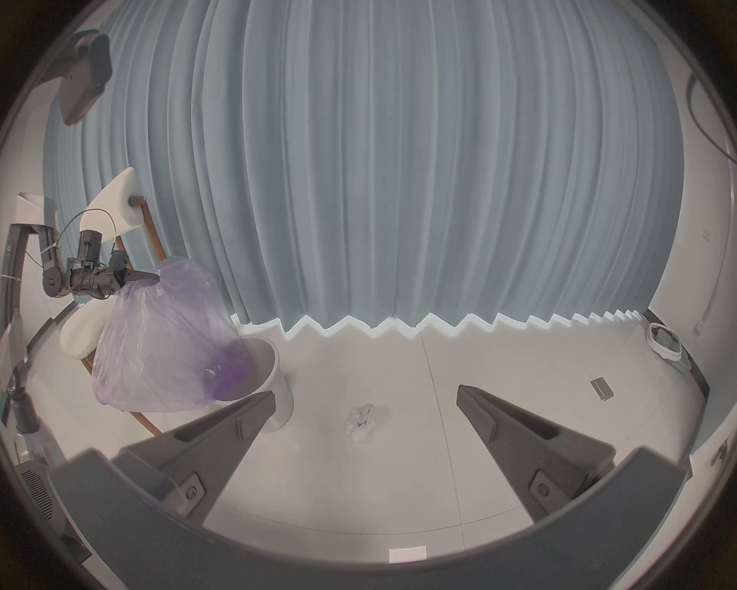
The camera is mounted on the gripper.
The point at (503, 199) and the point at (423, 454) differ in depth, and the closer of them is the point at (423, 454).
From where the picture was taken, the point at (347, 423) is about 529 millimetres away.
The point at (421, 265) appears at a camera distance of 714 millimetres.
In this image, the depth of the point at (413, 259) is roughly 727 millimetres.
Straight-line distance, the point at (506, 230) to the point at (347, 423): 892 millimetres.
Judging by eye, the point at (506, 230) is 666 millimetres from the camera.
The point at (187, 235) has a depth from the camera of 660 millimetres.
